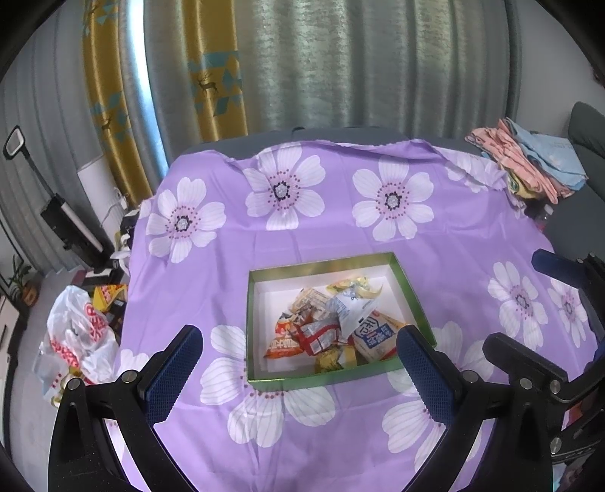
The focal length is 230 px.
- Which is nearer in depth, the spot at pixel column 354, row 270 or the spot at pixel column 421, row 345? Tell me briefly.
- Pretty sure it's the spot at pixel column 421, row 345.
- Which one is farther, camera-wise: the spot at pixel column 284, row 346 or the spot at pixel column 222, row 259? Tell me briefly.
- That would be the spot at pixel column 222, row 259.
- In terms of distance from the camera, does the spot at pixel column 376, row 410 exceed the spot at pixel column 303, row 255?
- nope
